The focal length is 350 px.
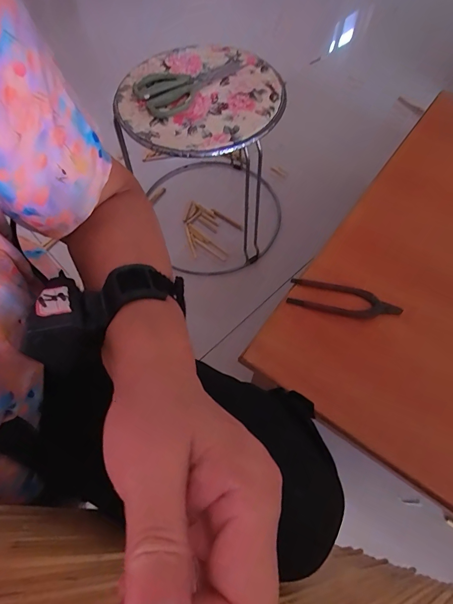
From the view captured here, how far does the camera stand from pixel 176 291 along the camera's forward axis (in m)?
0.236

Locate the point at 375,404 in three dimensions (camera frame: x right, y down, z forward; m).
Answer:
(0.184, 0.127, 0.430)

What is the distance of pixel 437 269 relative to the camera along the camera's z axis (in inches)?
20.83

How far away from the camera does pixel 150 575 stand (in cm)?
10.4

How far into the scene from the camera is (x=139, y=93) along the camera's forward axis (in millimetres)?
589

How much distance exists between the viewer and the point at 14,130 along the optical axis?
0.200 metres

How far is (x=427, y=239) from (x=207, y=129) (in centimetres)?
39.0

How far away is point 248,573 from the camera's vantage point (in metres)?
0.108

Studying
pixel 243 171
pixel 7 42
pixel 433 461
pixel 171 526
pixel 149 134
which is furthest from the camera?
pixel 243 171

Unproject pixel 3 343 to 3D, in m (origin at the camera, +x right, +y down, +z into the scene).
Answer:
(-0.152, 0.029, 0.237)

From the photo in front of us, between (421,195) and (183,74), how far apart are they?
46.3cm

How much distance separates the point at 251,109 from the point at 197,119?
91mm

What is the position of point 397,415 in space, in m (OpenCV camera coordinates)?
(0.210, 0.139, 0.427)

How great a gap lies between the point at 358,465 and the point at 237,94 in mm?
667

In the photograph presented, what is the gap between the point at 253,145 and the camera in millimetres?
554

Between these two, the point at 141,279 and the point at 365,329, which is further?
the point at 365,329

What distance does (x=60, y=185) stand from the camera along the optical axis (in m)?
0.239

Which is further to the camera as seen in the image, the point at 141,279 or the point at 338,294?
the point at 338,294

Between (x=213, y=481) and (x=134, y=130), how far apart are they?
0.571 meters

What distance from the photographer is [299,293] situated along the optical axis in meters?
0.502

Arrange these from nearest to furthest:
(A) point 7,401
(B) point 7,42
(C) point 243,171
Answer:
(B) point 7,42
(A) point 7,401
(C) point 243,171

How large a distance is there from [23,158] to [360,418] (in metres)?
0.418

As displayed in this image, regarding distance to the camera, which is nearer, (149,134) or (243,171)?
(149,134)
